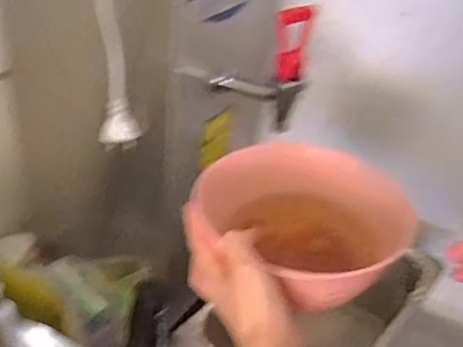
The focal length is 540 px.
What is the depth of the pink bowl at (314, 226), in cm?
46.3
